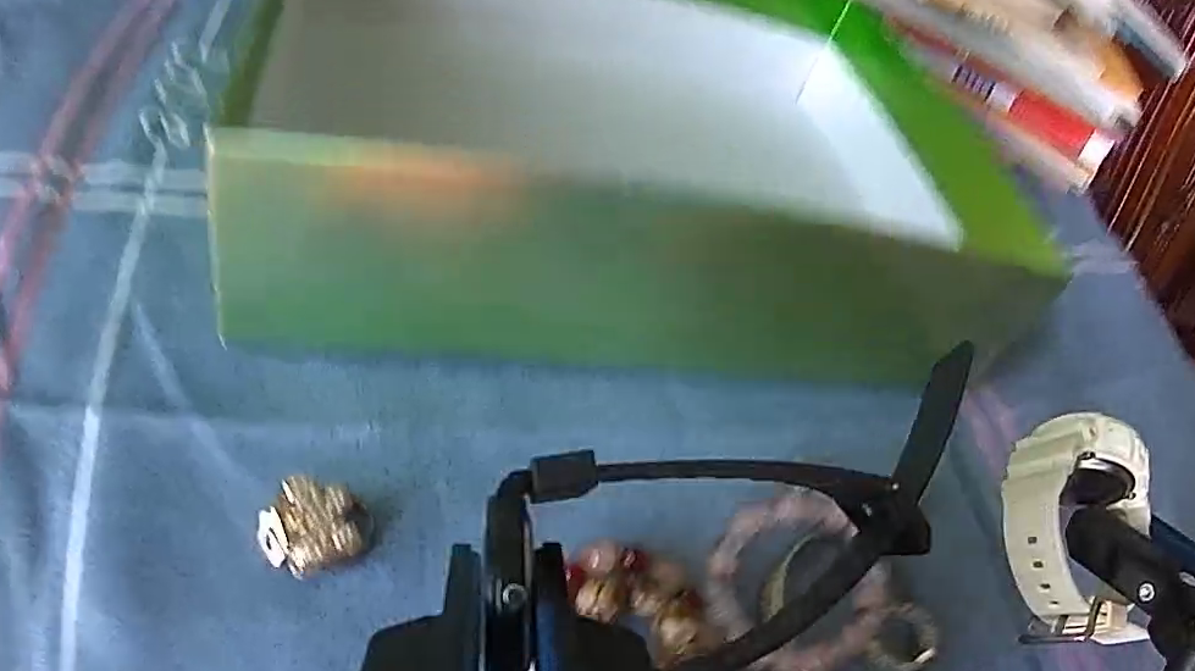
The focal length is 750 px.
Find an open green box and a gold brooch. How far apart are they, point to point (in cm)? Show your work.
Open green box: at (599, 184), depth: about 16.3 cm
Gold brooch: at (313, 534), depth: about 16.4 cm
Offset in the image plane: about 10.2 cm
Depth offset = 16.4 - 16.3 = 0.1 cm
Distance = sqrt(offset in the image plane^2 + depth offset^2) = sqrt(10.2^2 + 0.1^2) = 10.2 cm
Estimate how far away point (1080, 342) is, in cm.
30.8
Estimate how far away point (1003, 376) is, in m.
0.270
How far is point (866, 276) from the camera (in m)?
0.196
